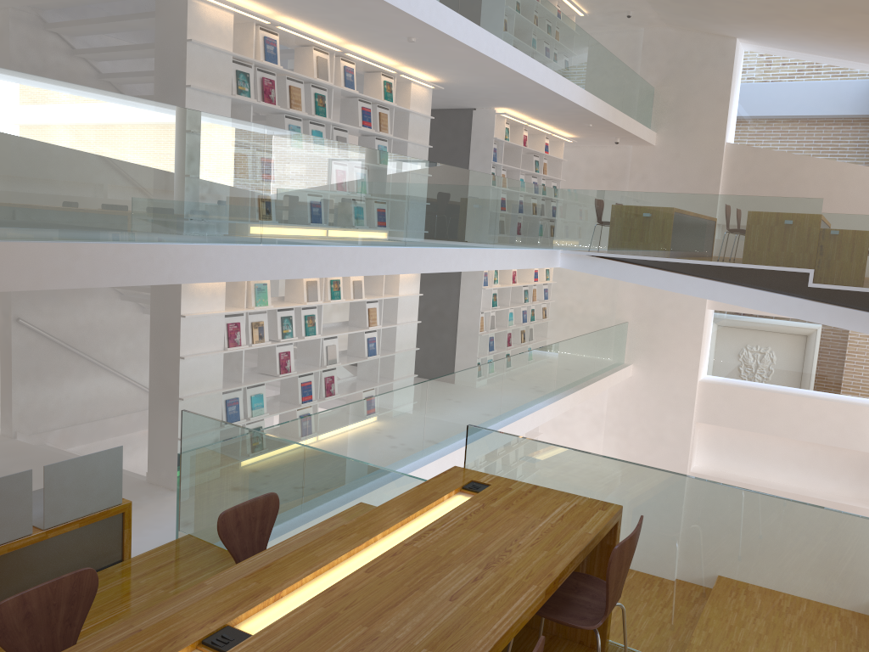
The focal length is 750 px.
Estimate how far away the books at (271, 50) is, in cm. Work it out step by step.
Opposite edges: (270, 37), (271, 62)
Physical size ≈ 21.4 cm
Apparent size = sqrt((271 - 270)^2 + (62 - 37)^2) = 25 px
Depth = focal length * physical size / apparent size = 750 * 21.4 / 25 = 642.0 cm
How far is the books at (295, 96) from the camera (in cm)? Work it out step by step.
Opposite edges: (294, 85), (296, 110)
Physical size ≈ 21.5 cm
Apparent size = sqrt((296 - 294)^2 + (110 - 85)^2) = 25 px
Depth = focal length * physical size / apparent size = 750 * 21.5 / 25 = 645.0 cm
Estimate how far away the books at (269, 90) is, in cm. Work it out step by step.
Opposite edges: (268, 77), (269, 103)
Physical size ≈ 22.0 cm
Apparent size = sqrt((269 - 268)^2 + (103 - 77)^2) = 26 px
Depth = focal length * physical size / apparent size = 750 * 22.0 / 26 = 634.6 cm
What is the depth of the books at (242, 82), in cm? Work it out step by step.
Opposite edges: (242, 71), (243, 96)
Physical size ≈ 20.5 cm
Apparent size = sqrt((243 - 242)^2 + (96 - 71)^2) = 25 px
Depth = focal length * physical size / apparent size = 750 * 20.5 / 25 = 615.0 cm
